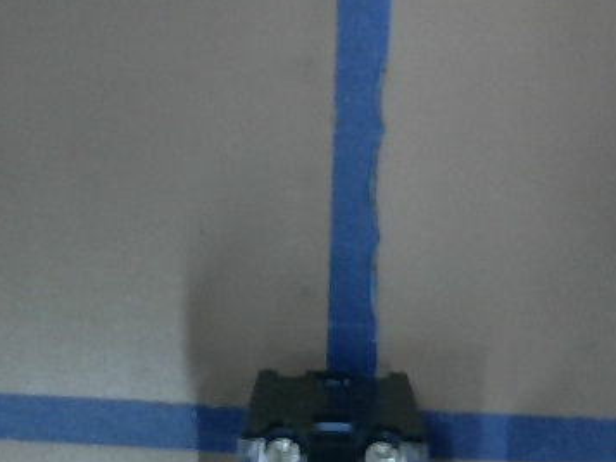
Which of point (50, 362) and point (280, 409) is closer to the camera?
point (280, 409)

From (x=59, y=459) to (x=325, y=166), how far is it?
0.082m

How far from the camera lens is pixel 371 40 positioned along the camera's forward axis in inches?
5.94

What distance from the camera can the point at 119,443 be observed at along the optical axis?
16.3cm

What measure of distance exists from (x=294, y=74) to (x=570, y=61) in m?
0.051

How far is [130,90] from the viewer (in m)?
0.154

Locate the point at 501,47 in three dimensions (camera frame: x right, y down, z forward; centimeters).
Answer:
(3.6, -3.4, 15.0)

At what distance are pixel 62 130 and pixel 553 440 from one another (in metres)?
0.114

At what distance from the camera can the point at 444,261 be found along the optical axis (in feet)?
0.511

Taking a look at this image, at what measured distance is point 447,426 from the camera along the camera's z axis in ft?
0.524

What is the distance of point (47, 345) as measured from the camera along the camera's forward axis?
161 mm

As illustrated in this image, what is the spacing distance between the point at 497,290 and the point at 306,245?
1.49 inches

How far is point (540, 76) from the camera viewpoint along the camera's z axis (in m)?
0.151

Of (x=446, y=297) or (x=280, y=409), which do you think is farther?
(x=446, y=297)

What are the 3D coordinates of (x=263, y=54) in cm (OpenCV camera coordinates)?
(-0.9, -3.4, 15.2)

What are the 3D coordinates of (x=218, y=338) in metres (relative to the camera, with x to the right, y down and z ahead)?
(-0.018, 0.022, 0.159)

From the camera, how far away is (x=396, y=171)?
0.154m

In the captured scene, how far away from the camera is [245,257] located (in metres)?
0.157

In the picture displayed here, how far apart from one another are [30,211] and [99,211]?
14mm

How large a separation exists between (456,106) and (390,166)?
0.017 m

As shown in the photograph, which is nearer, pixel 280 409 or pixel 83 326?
pixel 280 409
